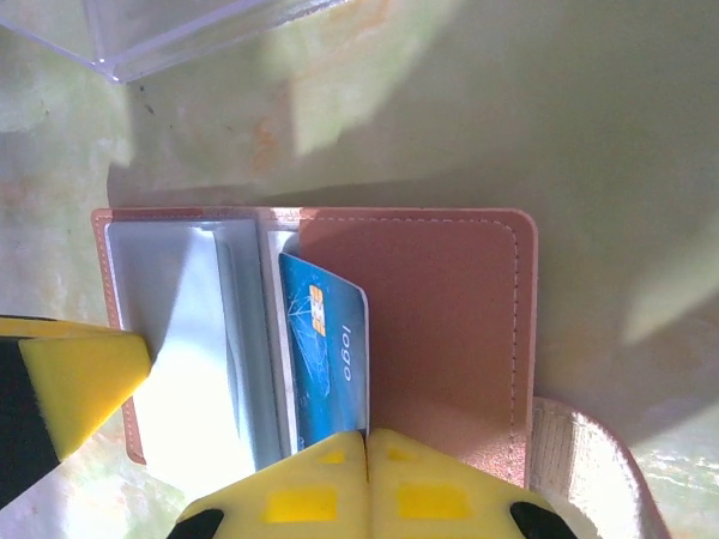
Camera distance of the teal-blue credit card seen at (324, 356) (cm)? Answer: Roughly 11.5 cm from the viewpoint.
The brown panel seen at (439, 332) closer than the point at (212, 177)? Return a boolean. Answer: true
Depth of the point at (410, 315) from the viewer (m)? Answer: It's 0.110 m away.
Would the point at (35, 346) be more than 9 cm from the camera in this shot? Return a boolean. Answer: true
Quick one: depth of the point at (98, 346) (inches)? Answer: Maybe 5.5 in.
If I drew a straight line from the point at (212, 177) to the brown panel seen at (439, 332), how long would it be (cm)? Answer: Roughly 8.4 cm.
